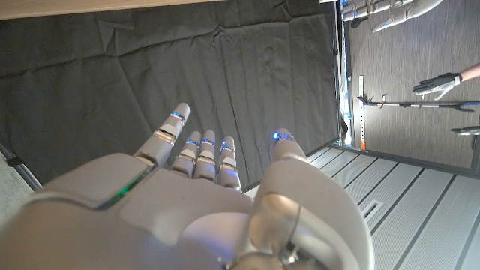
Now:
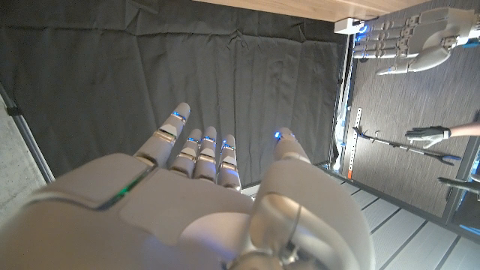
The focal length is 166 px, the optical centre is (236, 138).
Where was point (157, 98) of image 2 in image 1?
[151, 115]
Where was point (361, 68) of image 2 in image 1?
[354, 34]
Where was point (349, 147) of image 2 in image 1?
[358, 118]
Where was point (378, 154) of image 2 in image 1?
[389, 119]
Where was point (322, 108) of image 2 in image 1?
[323, 84]
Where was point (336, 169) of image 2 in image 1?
[348, 144]
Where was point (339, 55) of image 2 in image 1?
[329, 26]
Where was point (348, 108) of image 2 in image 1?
[348, 78]
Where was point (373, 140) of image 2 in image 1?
[381, 105]
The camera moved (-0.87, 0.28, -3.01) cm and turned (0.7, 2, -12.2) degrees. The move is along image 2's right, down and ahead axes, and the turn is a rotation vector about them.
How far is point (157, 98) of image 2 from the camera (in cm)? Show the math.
In image 1: (151, 115)
Lens distortion: small
Corrected for the turn = (151, 115) rotated by (-0.7, -2, 12.2) degrees = (151, 98)
Disparity in x = 151 − 157 = -6 px, too small to triangulate
Estimated depth ≈ 69.3 cm
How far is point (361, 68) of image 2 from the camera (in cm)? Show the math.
In image 1: (354, 34)
Lens distortion: small, but non-square pixels can throw off triangulation
Estimated depth ≈ 230.9 cm
